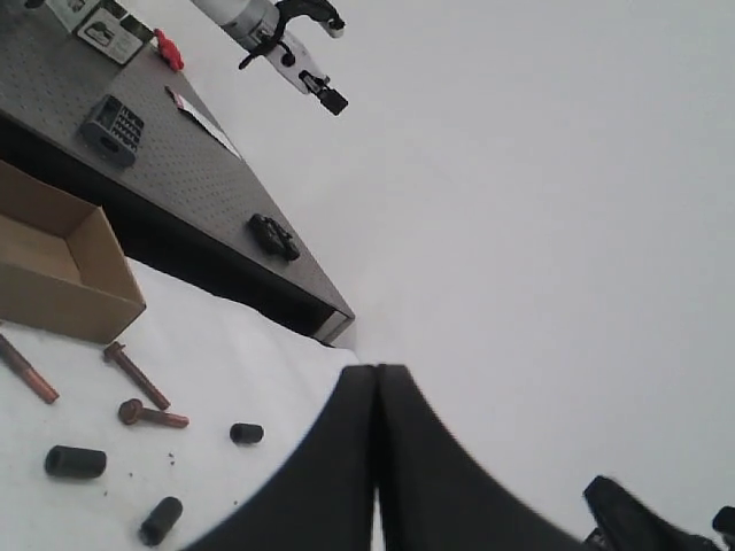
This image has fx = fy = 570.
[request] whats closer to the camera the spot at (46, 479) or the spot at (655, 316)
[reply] The spot at (46, 479).
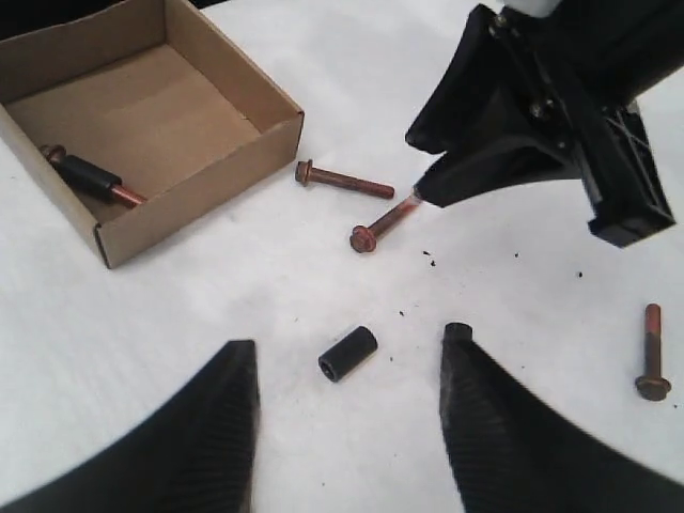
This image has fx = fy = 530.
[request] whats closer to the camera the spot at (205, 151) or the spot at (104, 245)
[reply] The spot at (104, 245).
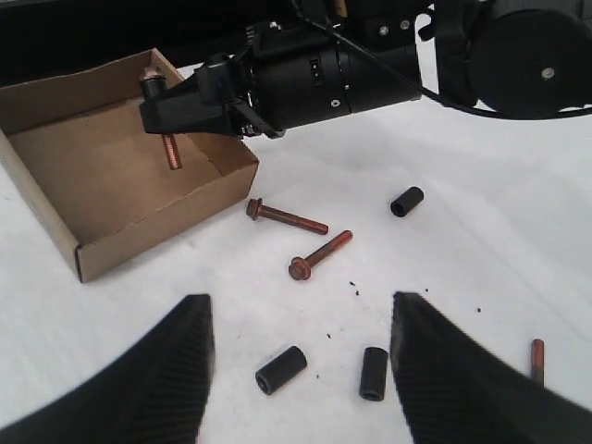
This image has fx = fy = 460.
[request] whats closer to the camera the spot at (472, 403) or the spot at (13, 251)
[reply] The spot at (472, 403).
